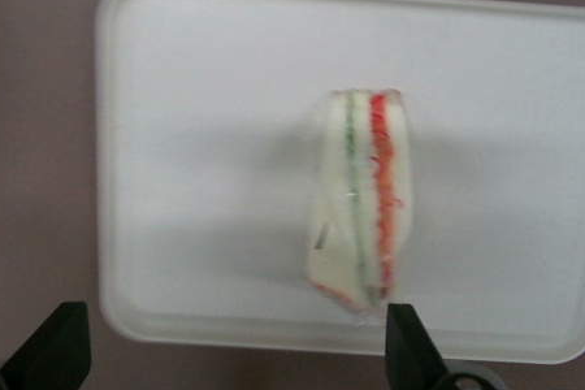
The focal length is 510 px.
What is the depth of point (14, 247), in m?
0.376
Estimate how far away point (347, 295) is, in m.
0.328
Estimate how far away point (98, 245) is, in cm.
37.6
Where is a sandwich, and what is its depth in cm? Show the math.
Location: (360, 207)
Endpoints: (347, 308), (379, 92)
Apparent size = √((379 - 347)² + (308 - 92)²) = 218 px
Physical size ≈ 14.7 cm
Depth = focal length · physical size / apparent size = 510 · 14.7 / 218 = 34.4 cm
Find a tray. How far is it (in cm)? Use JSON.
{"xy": [198, 155], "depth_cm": 35.9}
